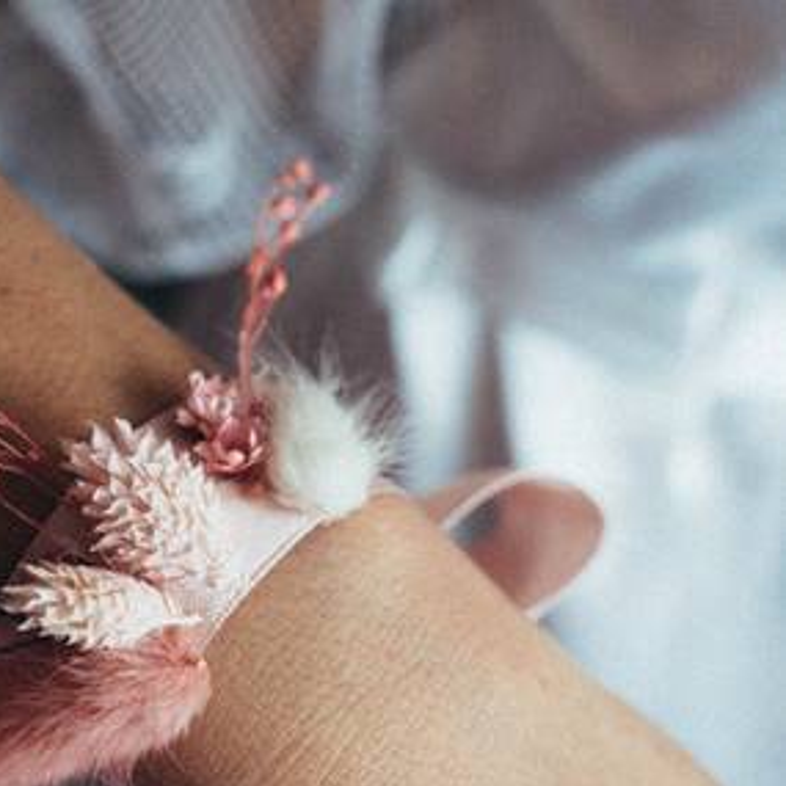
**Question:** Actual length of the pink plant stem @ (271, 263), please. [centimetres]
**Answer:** 4 centimeters

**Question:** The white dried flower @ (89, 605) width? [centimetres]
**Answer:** 1 centimeter

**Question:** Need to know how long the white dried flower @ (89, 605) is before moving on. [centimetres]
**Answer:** 3 centimeters

